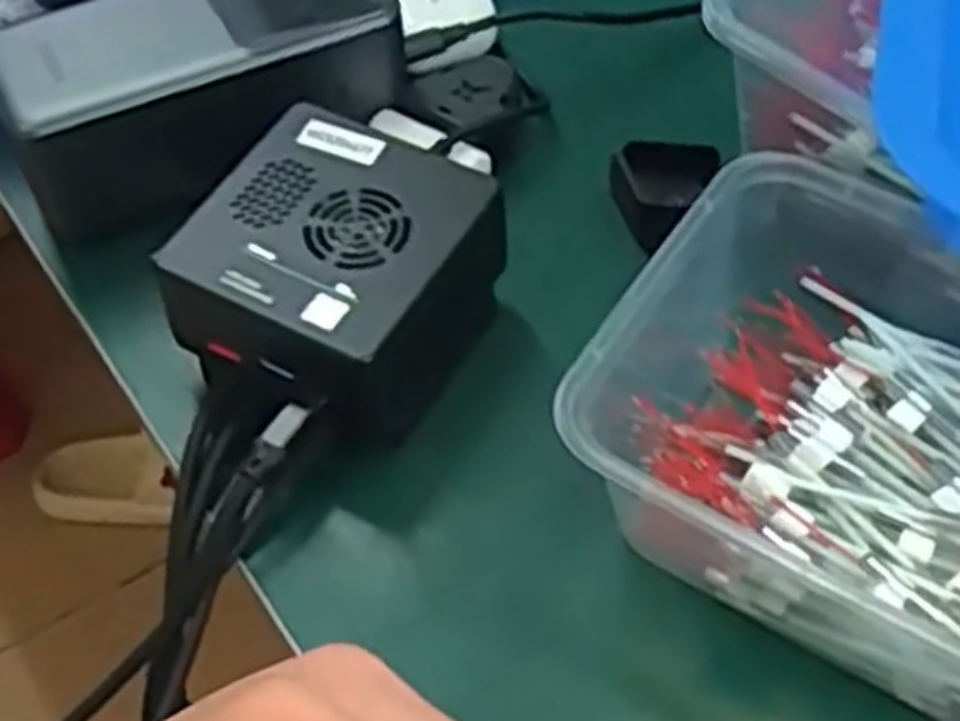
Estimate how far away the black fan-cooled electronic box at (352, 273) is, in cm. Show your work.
Edge pixels: (197, 208), (482, 332)
True size ≈ 9.3 cm
Size in the image = √((482 − 197)² + (332 − 208)²) = 311 px
Focal length ≈ 1160 px
Depth = focal length × true size / size in the image = 1160 × 9.3 / 311 = 34.7 cm
